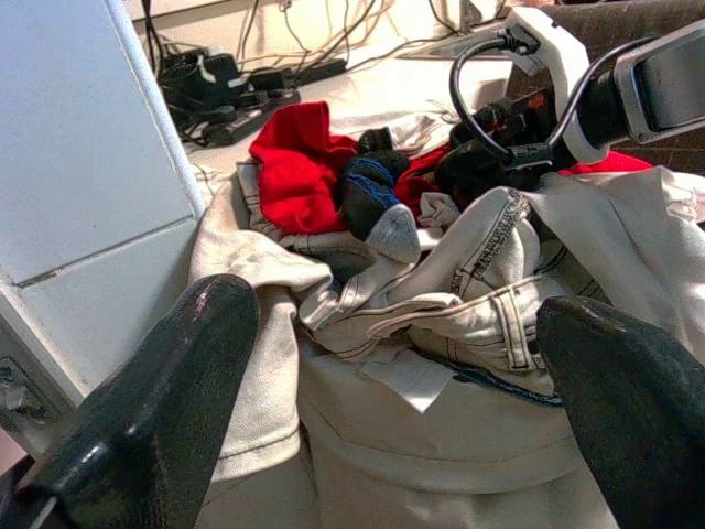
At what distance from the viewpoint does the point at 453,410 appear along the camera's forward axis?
0.980ft

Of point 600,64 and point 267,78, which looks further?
point 267,78

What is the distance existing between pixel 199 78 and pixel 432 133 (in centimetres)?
55.6

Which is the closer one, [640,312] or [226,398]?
[226,398]

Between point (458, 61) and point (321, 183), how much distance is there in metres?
0.14

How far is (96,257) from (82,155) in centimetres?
6.9

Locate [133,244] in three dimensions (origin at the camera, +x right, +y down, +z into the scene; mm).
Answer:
(-157, -18, 312)

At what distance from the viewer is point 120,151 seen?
0.29 metres

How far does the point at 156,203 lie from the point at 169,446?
28.2cm

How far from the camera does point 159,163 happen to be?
0.990 ft

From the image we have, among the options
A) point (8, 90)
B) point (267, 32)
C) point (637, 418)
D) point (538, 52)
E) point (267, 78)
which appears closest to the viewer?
point (637, 418)

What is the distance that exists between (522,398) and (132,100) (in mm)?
314

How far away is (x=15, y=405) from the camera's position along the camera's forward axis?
299 mm

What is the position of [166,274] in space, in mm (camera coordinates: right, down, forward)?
(-142, 4, 332)

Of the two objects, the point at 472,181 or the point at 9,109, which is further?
the point at 472,181

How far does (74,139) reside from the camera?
271mm

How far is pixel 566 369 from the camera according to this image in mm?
90

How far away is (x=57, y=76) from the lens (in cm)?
25.6

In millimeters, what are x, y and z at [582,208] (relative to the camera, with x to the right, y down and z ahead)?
(144, -39, 280)

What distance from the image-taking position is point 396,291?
0.981 feet

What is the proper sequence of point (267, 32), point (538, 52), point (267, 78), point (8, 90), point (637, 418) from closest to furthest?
point (637, 418) < point (8, 90) < point (538, 52) < point (267, 78) < point (267, 32)

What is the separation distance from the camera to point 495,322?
262mm
